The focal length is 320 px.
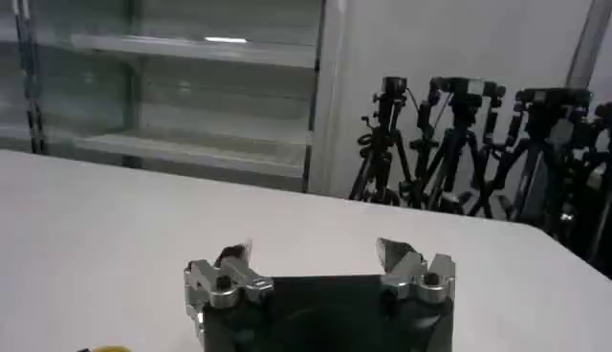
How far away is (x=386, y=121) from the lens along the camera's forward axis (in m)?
1.097

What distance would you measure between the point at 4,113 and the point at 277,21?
1.090 m

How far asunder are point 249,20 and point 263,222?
1.172 metres

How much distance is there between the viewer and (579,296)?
0.369 m

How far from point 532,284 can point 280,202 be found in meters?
0.385

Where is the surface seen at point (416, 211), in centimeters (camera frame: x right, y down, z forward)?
(20.0, 5.6, 59.4)

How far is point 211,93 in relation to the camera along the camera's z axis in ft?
4.726

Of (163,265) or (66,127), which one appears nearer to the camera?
(163,265)

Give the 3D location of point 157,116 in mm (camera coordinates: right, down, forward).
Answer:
(-727, -314, 1503)

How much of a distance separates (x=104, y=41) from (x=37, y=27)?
0.199 m

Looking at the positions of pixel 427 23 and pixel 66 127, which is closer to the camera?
pixel 66 127

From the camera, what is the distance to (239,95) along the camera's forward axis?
142.3 cm

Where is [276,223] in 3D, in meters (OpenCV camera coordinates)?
(-0.050, 0.063, 0.486)

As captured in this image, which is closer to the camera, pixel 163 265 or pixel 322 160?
pixel 163 265

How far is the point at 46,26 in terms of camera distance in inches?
41.57

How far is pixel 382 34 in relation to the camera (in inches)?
56.80

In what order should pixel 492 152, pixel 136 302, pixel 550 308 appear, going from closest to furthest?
pixel 136 302, pixel 550 308, pixel 492 152

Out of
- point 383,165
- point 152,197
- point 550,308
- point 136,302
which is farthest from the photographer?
point 383,165

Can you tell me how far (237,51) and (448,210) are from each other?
3.078ft

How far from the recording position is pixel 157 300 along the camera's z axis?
0.292 meters

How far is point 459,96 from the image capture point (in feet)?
3.610

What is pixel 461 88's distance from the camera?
108.4cm

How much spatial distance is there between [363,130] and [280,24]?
60.1 centimetres
